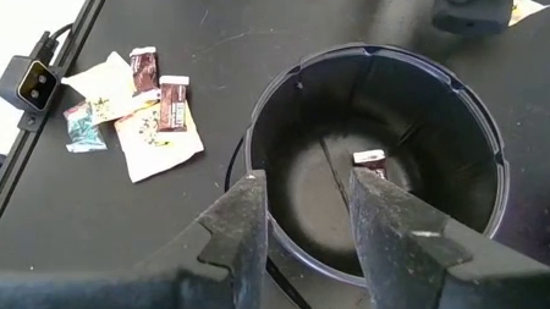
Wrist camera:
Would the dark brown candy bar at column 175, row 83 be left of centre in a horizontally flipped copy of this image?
no
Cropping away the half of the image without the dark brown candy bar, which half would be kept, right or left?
left
